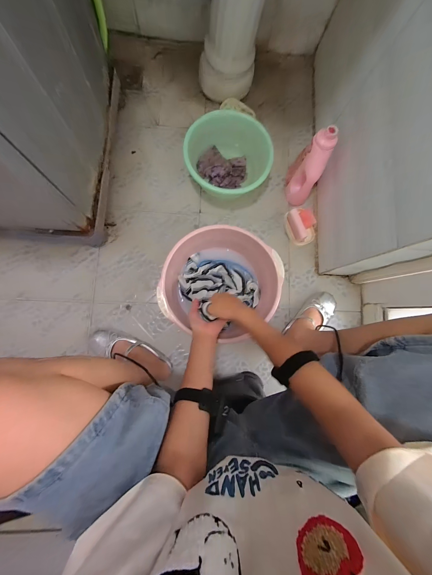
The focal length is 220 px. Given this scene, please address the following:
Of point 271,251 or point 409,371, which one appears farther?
point 271,251

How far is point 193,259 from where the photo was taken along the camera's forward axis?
0.69 metres

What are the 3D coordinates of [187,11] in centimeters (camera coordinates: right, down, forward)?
(-9.3, -89.5, 72.0)

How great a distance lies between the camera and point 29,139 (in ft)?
1.20

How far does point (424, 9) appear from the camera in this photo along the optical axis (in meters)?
0.41

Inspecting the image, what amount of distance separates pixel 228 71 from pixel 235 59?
35mm

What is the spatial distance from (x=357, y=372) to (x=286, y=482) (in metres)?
0.19

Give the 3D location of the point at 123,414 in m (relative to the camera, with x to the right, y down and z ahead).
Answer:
(-0.122, 0.168, 0.296)

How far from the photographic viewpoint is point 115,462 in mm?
268

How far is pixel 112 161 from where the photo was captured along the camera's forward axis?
0.73 m

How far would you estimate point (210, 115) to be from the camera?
2.212ft

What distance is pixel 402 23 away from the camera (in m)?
0.46

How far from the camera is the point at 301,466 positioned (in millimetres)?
336

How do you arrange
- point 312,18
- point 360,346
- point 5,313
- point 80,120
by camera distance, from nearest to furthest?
point 360,346 < point 80,120 < point 5,313 < point 312,18

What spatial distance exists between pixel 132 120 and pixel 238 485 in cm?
100.2

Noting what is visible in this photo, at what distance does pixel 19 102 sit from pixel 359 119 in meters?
0.72

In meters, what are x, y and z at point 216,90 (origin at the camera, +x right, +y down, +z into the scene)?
(0.000, -0.683, 0.771)

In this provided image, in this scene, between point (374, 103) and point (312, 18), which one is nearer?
point (374, 103)

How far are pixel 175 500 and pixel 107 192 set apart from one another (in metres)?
0.73

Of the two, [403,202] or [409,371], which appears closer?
[409,371]

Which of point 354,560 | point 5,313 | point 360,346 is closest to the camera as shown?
point 354,560

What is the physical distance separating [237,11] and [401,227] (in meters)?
0.66

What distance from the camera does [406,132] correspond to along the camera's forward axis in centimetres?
43.2
